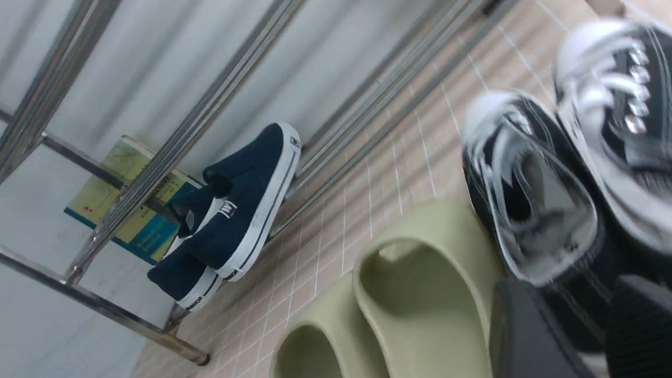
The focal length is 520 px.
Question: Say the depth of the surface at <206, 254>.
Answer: Estimated at 71.3 cm.

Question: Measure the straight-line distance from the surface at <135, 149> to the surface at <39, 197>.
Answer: About 24.0 cm apart.

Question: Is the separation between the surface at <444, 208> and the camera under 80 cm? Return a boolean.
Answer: True

